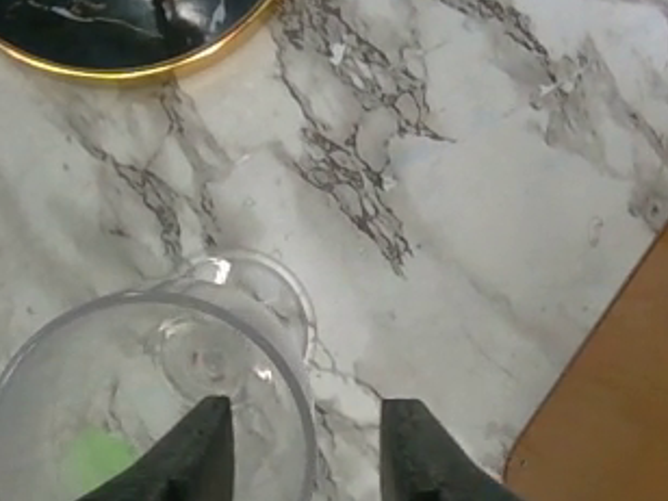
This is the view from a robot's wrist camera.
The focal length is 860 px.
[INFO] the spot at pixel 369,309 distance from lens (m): 0.348
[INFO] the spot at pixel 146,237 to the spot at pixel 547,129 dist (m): 0.169
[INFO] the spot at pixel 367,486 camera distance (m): 0.348
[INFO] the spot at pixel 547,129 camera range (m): 0.354
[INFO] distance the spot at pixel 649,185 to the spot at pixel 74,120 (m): 0.235
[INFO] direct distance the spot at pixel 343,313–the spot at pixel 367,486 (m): 0.073
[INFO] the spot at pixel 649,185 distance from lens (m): 0.356
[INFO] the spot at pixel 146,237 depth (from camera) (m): 0.343
